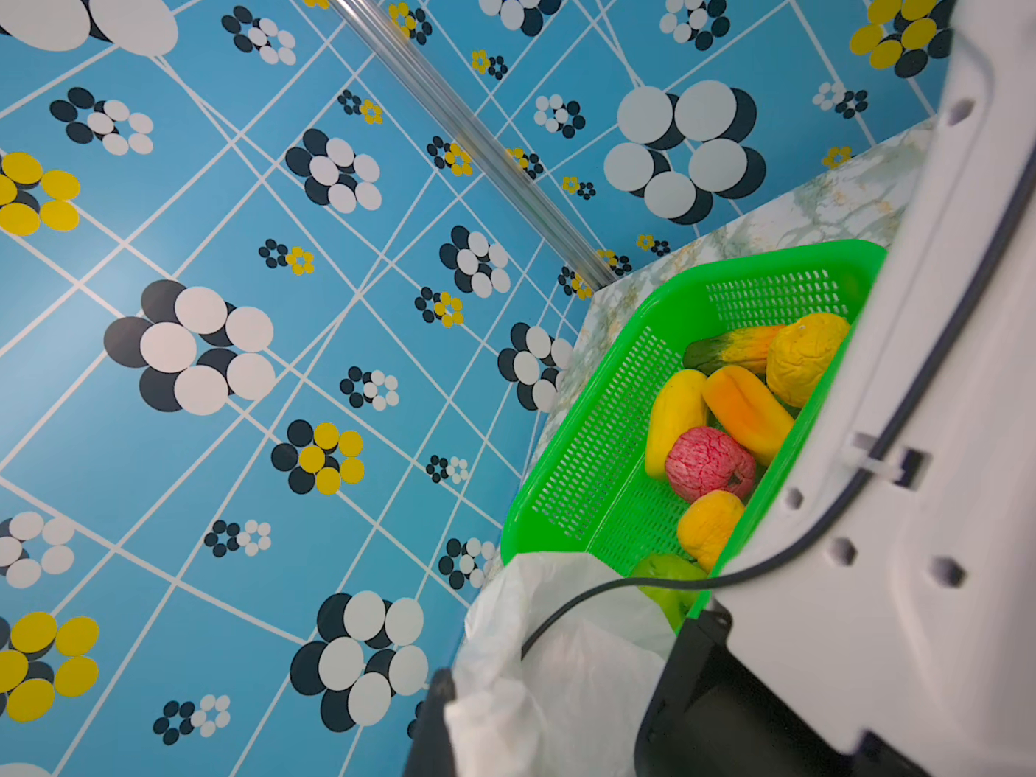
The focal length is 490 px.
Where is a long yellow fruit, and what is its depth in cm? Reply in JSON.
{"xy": [677, 413], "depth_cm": 50.6}
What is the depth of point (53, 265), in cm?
52.0
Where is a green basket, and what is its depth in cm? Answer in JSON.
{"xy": [589, 502], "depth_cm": 57.7}
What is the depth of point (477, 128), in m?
0.83
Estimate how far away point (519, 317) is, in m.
0.85
